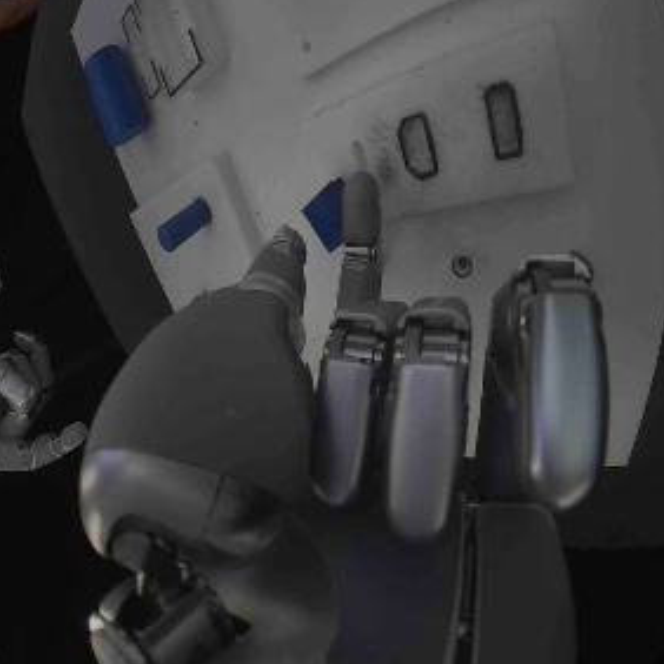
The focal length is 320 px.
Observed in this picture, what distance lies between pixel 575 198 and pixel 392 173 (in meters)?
0.082

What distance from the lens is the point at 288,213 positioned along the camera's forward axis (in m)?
0.185

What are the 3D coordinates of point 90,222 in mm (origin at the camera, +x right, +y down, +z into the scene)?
(-346, -116, 365)

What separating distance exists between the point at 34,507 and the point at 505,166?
1.445m

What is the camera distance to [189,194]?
201 millimetres

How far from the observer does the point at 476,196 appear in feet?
0.403

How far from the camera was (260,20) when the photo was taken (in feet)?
0.414

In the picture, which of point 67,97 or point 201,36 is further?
point 67,97

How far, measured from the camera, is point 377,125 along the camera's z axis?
126 millimetres

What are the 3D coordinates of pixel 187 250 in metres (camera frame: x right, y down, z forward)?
(-0.116, -0.050, 0.235)

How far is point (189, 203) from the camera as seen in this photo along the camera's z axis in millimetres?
205

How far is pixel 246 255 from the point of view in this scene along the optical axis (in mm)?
204

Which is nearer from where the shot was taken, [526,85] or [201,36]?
[526,85]

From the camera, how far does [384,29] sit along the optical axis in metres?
0.102

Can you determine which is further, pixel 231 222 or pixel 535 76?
pixel 231 222

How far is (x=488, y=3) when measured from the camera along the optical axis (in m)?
0.086

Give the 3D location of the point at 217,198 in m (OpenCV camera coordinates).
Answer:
(-0.073, -0.068, 0.190)

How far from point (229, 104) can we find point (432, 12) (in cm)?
12.1

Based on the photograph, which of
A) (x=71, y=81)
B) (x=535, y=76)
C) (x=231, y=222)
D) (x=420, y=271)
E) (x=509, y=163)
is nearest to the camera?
(x=535, y=76)

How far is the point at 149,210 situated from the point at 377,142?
207 millimetres

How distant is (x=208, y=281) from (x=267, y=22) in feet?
0.532

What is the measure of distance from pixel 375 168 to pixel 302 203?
2.11 inches

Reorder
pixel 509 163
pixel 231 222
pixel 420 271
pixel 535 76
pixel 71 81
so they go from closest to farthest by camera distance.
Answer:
pixel 535 76 < pixel 509 163 < pixel 420 271 < pixel 231 222 < pixel 71 81
